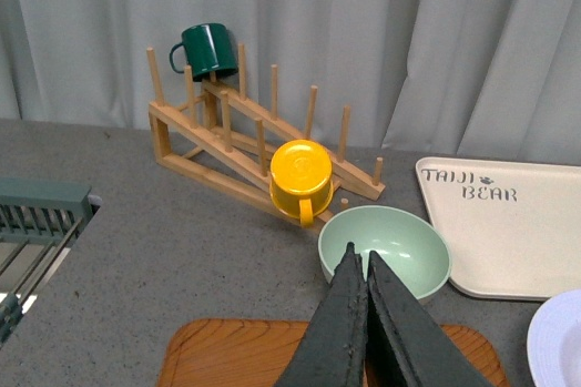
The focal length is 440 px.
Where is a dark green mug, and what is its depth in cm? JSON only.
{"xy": [205, 41], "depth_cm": 63.2}
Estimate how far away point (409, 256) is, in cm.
49.9
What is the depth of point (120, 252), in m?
0.509
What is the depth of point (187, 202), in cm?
59.3
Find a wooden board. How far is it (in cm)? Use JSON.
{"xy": [222, 365], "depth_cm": 38.5}
